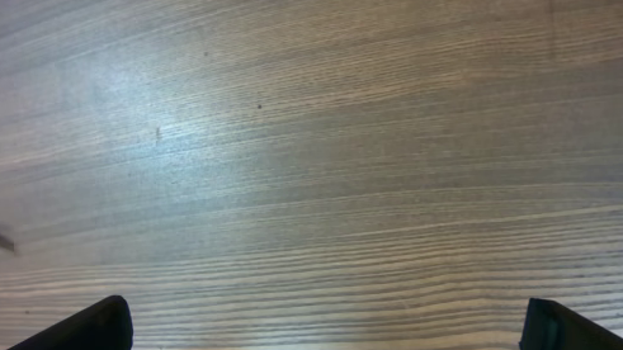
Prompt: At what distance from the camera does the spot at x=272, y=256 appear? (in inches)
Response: Approximately 16.0 inches.

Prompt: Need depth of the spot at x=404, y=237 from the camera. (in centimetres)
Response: Approximately 37.3 centimetres.

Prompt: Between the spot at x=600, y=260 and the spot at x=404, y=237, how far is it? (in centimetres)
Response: Approximately 16.5 centimetres.

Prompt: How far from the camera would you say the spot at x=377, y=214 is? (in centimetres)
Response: Approximately 37.7 centimetres.

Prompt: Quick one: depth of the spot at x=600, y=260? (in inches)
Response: Approximately 13.1 inches.

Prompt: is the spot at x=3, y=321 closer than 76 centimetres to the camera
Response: Yep.

